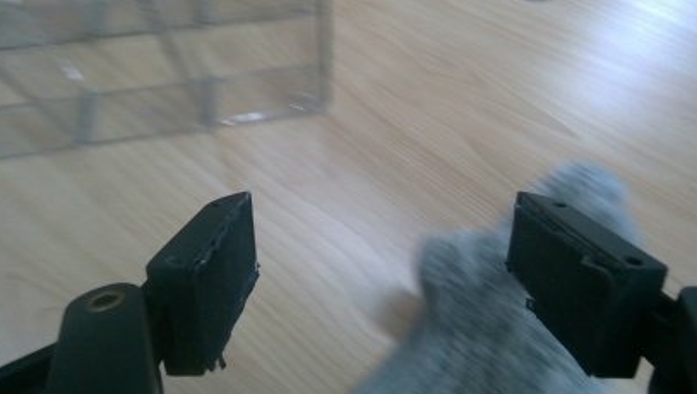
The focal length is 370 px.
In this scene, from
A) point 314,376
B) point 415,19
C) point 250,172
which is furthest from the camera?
point 415,19

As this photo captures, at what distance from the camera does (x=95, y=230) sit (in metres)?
0.213

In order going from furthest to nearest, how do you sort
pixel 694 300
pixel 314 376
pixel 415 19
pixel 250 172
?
pixel 415 19 → pixel 250 172 → pixel 314 376 → pixel 694 300

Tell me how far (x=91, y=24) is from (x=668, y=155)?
1.405ft

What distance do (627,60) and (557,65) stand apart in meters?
0.058

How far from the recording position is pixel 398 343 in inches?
7.52

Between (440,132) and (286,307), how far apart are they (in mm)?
148

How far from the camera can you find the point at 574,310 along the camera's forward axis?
75 millimetres

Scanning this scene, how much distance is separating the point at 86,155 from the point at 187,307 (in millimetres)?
224

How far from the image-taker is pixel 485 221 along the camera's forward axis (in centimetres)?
22.2

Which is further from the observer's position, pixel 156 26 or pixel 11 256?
pixel 156 26

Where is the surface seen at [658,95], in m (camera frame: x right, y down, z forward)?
(0.228, -0.075, 0.269)

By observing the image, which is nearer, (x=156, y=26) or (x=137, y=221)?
(x=137, y=221)

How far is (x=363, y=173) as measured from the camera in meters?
0.234

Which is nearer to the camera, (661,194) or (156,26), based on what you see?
(661,194)

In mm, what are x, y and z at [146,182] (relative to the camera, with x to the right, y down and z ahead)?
(-124, -9, 228)

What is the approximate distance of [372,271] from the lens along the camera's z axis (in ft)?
0.679

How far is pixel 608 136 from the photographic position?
25.2 cm

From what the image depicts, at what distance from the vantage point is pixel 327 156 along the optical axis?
23.9cm

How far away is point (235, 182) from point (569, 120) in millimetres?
229

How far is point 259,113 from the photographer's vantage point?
252mm

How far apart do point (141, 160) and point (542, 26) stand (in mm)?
316

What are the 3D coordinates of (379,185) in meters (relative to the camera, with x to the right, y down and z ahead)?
(0.019, -0.007, 0.230)
